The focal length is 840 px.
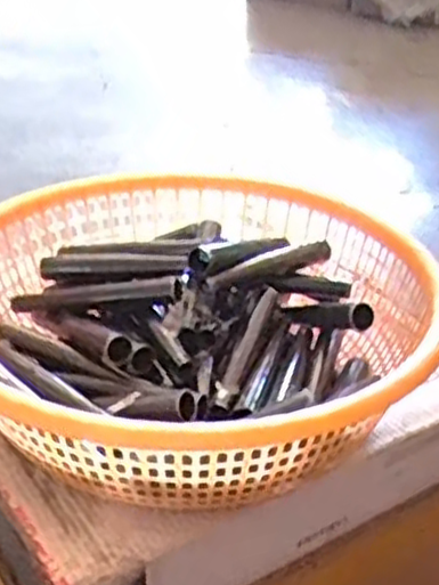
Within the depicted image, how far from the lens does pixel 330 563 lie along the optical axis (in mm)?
710

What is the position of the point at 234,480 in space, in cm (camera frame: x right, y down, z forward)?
(1.0, 12.5, 55.8)

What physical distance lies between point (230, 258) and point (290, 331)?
0.299 ft

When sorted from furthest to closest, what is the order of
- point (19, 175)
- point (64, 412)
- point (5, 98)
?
point (5, 98)
point (19, 175)
point (64, 412)

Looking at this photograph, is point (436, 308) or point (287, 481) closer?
point (287, 481)

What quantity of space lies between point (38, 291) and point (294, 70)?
1.953 metres

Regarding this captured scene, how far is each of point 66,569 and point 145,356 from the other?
0.180 m

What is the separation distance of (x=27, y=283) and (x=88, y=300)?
6.2 centimetres

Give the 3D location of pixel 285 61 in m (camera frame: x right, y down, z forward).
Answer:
(0.195, -0.678, 2.500)

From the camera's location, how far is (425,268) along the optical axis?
69.7cm

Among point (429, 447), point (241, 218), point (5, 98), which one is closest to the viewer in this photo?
point (429, 447)

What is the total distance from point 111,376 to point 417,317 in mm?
254

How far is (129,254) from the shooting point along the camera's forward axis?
29.50 inches

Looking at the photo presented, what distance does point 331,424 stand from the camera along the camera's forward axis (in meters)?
0.526

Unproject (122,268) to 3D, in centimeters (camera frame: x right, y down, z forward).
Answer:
(-8.4, -2.1, 74.8)

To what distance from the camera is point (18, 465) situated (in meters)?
0.647

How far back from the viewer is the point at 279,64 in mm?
2545

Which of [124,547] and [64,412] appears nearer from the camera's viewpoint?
[64,412]

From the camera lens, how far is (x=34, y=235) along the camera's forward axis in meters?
0.781

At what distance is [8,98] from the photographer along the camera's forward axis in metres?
2.079

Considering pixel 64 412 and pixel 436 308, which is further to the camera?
pixel 436 308

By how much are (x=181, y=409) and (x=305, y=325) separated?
0.613 ft

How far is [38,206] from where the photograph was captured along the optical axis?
0.781 metres
